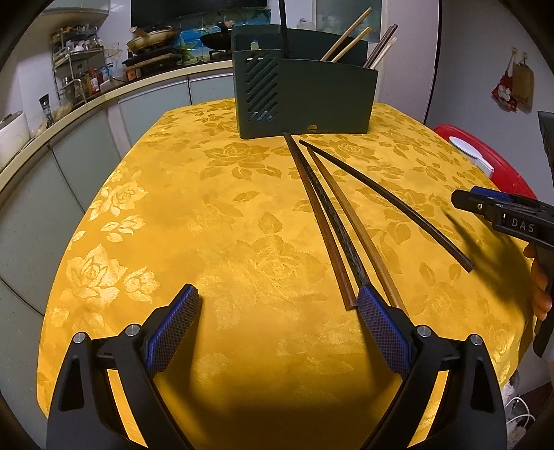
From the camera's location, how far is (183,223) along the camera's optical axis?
0.165 metres

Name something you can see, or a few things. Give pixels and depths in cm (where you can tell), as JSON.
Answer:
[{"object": "yellow flowered tablecloth", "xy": [215, 222], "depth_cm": 16.5}, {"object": "kitchen counter", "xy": [72, 117]}, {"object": "dark green utensil holder", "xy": [305, 100], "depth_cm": 25.0}]

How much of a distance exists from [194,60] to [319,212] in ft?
4.917

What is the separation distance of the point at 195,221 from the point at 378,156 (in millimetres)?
236

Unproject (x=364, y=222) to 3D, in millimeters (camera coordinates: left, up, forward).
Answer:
(-72, 7, 165)

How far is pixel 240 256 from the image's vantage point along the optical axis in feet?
0.468

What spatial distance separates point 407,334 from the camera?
65 mm

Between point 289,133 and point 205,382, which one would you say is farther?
point 289,133

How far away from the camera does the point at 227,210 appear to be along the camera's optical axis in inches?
6.86

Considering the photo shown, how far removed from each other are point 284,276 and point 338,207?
3.23 inches

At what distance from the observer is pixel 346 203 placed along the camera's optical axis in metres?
0.178

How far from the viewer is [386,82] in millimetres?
618

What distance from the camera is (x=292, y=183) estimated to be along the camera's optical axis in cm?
20.0

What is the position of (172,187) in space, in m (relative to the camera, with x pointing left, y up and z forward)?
(0.108, 0.044, 0.200)

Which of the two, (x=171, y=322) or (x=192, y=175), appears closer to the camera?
(x=171, y=322)

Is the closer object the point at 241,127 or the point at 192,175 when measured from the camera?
the point at 192,175

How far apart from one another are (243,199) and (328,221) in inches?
2.95

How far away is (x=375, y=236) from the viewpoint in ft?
0.507
